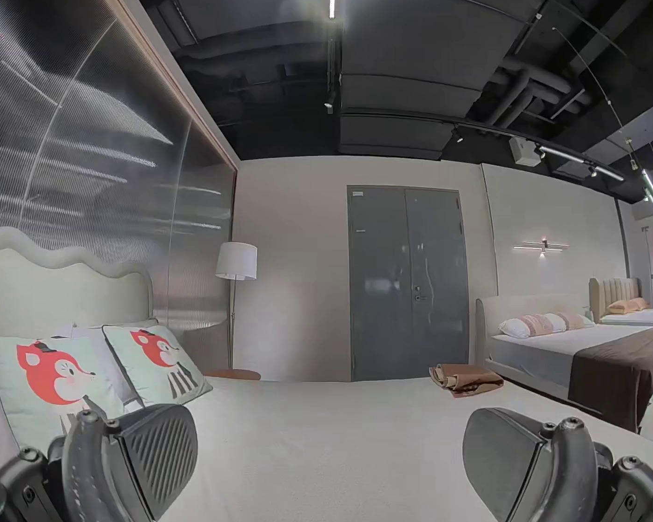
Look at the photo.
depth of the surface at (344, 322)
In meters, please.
2.821 m
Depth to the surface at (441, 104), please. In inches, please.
84.7 in
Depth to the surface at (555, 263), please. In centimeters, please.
285.3 cm
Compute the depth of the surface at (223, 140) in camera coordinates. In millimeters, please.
2592 mm
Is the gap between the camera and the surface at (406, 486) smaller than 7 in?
no
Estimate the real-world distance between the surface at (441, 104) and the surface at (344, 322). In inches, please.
98.1 in
